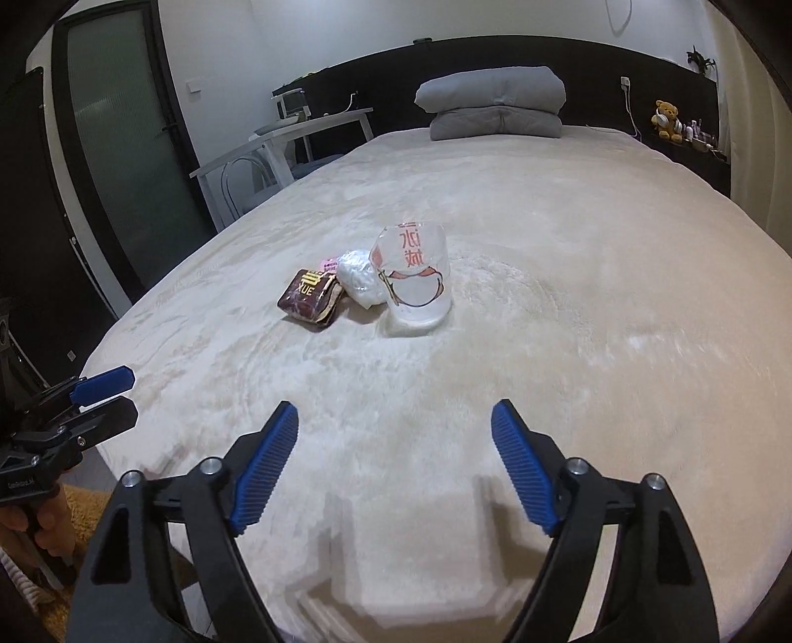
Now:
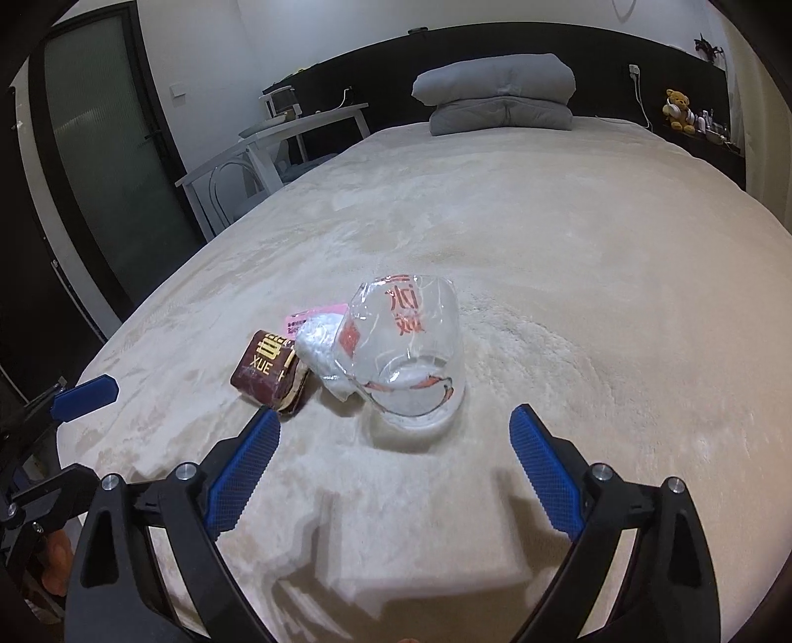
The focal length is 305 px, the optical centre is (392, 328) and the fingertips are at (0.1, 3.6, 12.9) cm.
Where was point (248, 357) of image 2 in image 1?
[293, 286]
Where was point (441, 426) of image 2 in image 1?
[437, 322]
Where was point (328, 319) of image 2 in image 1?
[360, 252]
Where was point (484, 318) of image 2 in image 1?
[466, 263]
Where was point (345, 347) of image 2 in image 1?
[374, 264]
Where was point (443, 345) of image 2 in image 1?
[438, 264]
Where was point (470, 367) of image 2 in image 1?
[455, 290]
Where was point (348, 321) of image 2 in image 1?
[376, 248]
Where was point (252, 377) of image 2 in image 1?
[297, 298]
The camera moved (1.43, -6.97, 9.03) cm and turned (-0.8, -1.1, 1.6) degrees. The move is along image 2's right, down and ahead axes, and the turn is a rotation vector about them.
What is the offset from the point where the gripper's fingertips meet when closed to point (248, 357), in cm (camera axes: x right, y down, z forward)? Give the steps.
Same point in image 1: (293, 286)
Lens distortion: too large to triangulate
Estimated depth ≈ 22.3 cm
Right of the camera ≈ -11.4 cm
Down from the camera ≈ 2.3 cm
From the fingertips = (right, down, depth) − fingertips = (-11.4, 2.3, 22.3) − (0.1, 3.6, 12.9) = (-11.5, -1.3, 9.4) cm
Is that point where the fingertips would close? no
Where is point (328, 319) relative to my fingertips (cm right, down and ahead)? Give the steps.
Same point in image 1: (360, 252)
Lens distortion: small
With the camera's turn undone = (360, 252) rotated by (0.8, 1.1, -1.6) degrees = (364, 248)
Disparity in y = 248 − 319 = -71 px
Pixels from centre = 248 − 328 = -80 px
Depth = (focal length × move down − pixels from centre × move ahead) / disparity = (305 × (-6.97) − (-80) × 9.03) / (-71) = (-2125.85 − (-722.4)) / (-71) = -1403.45 / (-71) = 19.8 cm
Right of the camera = (x − centre x) × depth / focal length = (328 − 392) × 19.8 / 305 = -4.2 cm
Down from the camera = (y − centre y) × depth / focal length = (319 − 328) × 19.8 / 305 = -0.6 cm
From the fingertips = (right, down, depth) − fingertips = (-4.2, -0.6, 19.8) − (0.1, 3.6, 12.9) = (-4.3, -4.2, 6.9) cm
Is that point where the fingertips would close? no
